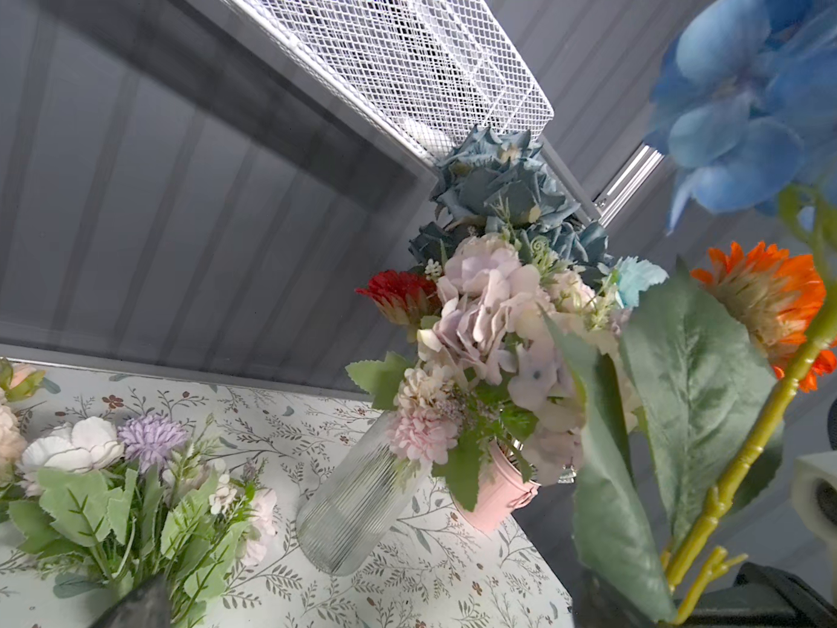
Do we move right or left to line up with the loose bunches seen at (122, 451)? left
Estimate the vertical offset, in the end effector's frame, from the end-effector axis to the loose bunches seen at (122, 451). down 9.6cm
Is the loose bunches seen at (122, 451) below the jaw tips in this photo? no
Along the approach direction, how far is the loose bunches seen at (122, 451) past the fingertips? 16.9cm
